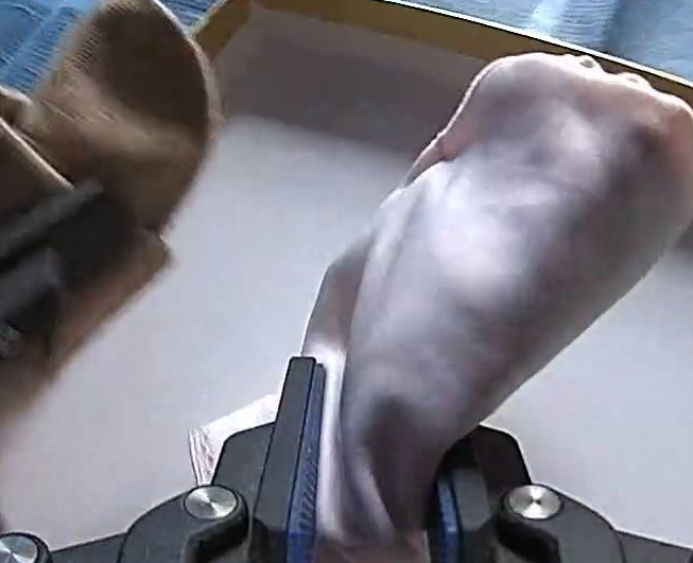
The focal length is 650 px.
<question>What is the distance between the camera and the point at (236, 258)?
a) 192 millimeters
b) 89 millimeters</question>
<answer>a)</answer>
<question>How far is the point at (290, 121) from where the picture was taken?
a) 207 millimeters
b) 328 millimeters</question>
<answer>a)</answer>
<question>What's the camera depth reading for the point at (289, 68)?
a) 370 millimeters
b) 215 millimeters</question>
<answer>b)</answer>
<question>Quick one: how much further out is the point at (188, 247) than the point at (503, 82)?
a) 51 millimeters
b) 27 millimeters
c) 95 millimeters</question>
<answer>c)</answer>
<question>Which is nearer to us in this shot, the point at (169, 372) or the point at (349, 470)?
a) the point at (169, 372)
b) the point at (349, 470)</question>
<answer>b)</answer>
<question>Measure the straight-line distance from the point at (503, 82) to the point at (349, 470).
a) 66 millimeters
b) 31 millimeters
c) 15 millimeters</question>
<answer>a)</answer>
